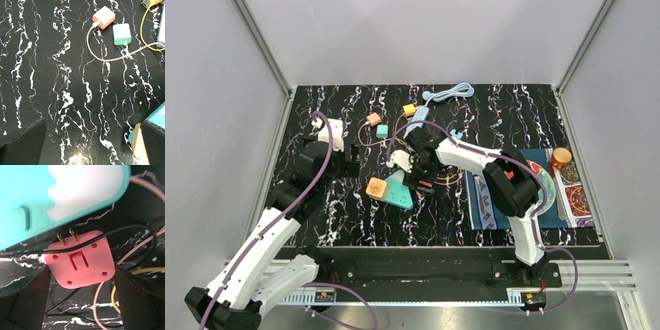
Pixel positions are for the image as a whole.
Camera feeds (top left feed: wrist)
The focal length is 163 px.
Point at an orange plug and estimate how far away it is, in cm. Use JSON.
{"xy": [138, 142], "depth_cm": 27.2}
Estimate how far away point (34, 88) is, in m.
0.41
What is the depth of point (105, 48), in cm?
42.3
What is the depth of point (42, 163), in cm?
36.1
